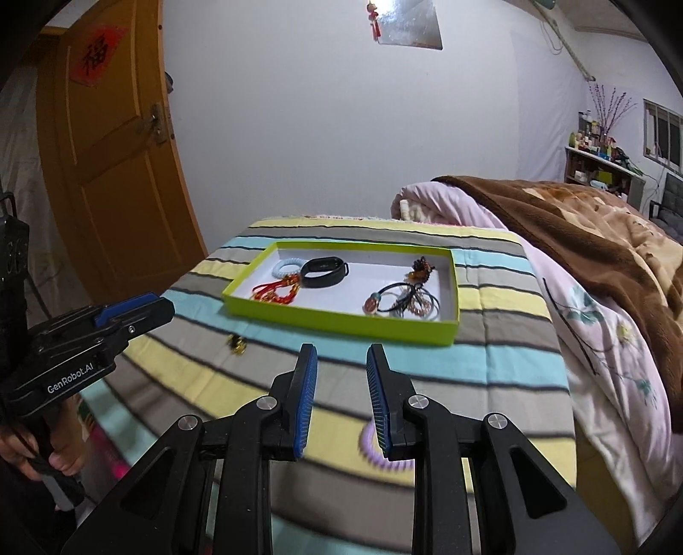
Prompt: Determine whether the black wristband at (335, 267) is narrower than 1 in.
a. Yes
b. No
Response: b

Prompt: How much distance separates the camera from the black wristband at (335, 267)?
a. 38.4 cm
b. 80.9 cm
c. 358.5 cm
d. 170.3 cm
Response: a

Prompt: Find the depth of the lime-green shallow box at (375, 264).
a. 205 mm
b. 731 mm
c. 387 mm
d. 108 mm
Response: c

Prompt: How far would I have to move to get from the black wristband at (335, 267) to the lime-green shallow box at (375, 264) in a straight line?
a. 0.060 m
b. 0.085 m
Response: a

